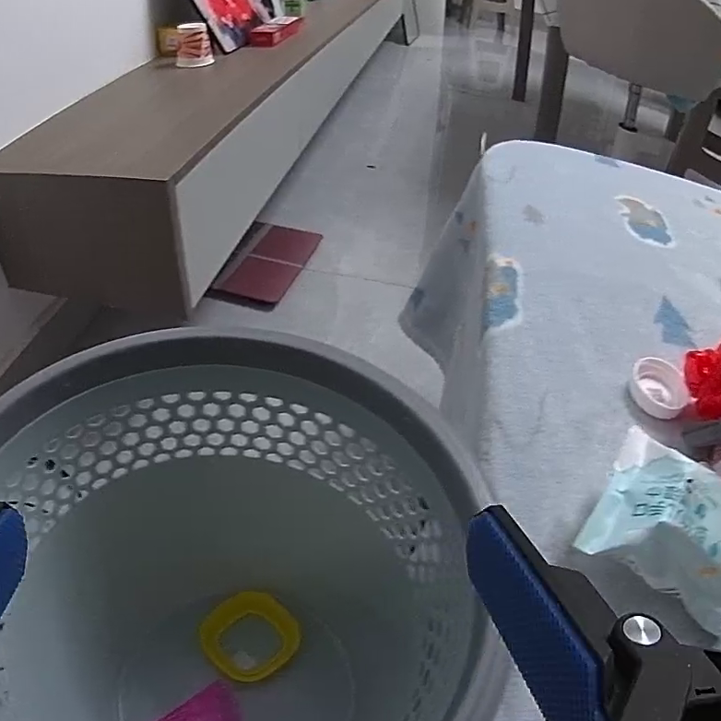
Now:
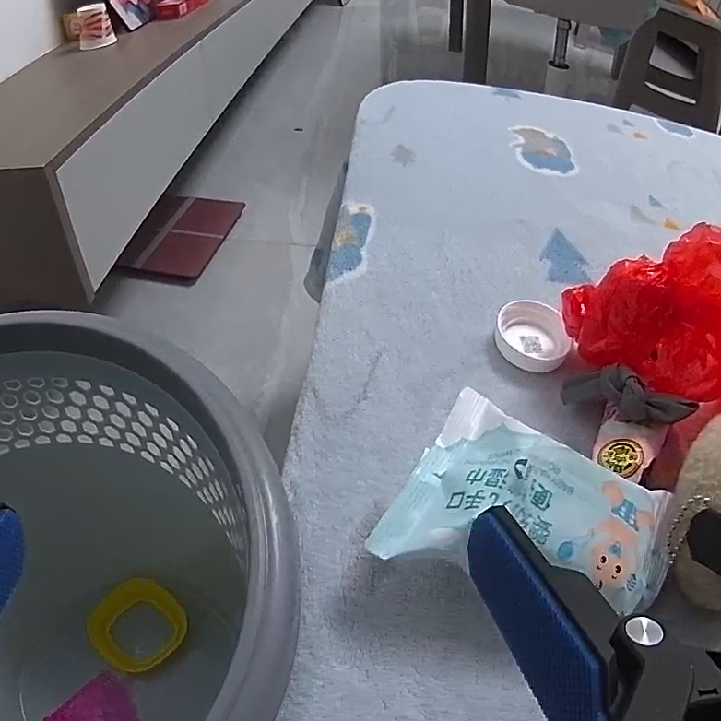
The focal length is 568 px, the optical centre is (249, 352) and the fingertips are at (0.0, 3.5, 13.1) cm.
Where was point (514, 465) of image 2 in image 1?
[683, 483]
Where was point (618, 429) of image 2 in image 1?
out of view
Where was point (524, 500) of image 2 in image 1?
[690, 510]
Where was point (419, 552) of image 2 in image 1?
[616, 549]
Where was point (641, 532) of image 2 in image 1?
out of view
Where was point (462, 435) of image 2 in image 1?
[633, 462]
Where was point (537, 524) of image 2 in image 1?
[698, 528]
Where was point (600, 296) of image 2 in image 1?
out of view
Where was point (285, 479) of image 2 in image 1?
[494, 495]
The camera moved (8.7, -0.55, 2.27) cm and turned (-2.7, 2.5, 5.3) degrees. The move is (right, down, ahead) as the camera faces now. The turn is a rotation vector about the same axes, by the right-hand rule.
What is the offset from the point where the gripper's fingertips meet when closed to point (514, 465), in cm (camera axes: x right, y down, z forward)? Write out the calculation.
Same point in image 1: (683, 483)
Lens distortion: too large to triangulate
Depth by eye ≈ 16.0 cm
Right of the camera ≈ 8.2 cm
Down from the camera ≈ 3.5 cm
Offset = (right, down, depth) - fingertips = (8.2, 3.5, 16.0) - (0.0, 3.5, 13.1) = (8.2, 0.0, 2.9) cm
Is that point where the fingertips would close? no
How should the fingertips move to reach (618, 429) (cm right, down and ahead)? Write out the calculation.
Same point in image 1: out of view, so can't triangulate
Depth by eye ≈ 19.4 cm
Right of the camera ≈ 15.0 cm
Down from the camera ≈ 3.1 cm
Offset = (right, down, depth) - fingertips = (15.0, 3.1, 19.4) - (0.0, 3.5, 13.1) = (15.0, -0.4, 6.3) cm
Is that point where the fingertips would close? no
